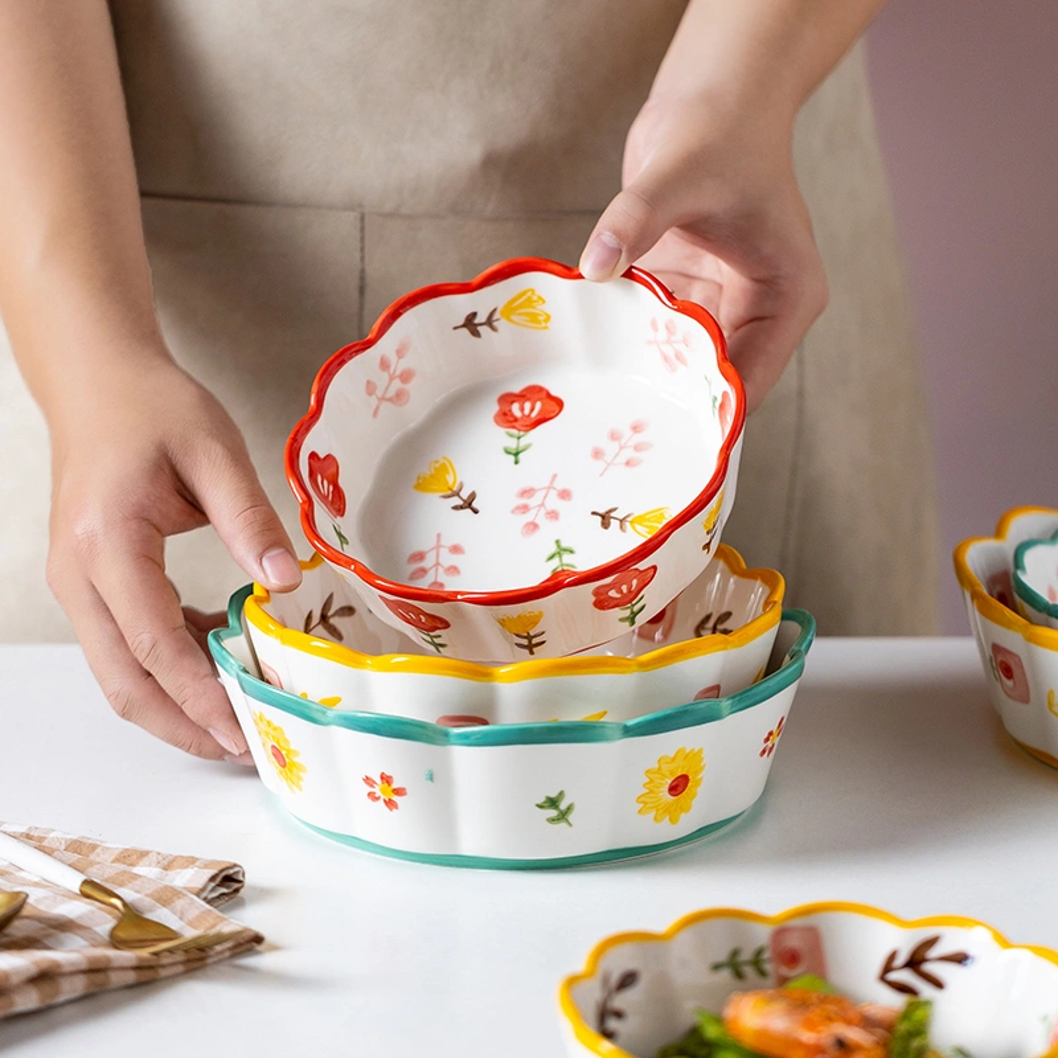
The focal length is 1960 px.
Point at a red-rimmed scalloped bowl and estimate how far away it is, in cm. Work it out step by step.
Position in the image: (521, 460)
Endpoints: (303, 520), (743, 397)
Apparent size = sqrt((743 - 303)^2 + (520 - 397)^2) = 457 px
True size ≈ 16.9 cm
Distance from the camera = focal length * true size / apparent size = 1960 * 16.9 / 457 = 72.5 cm
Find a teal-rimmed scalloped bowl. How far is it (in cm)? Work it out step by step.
Position in the image: (516, 767)
Endpoints: (257, 767), (770, 767)
Apparent size = 770 - 257 = 513 px
True size ≈ 17.0 cm
Distance from the camera = focal length * true size / apparent size = 1960 * 17.0 / 513 = 65.0 cm
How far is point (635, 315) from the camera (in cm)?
74.4
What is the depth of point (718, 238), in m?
0.825
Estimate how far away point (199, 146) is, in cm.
93.4
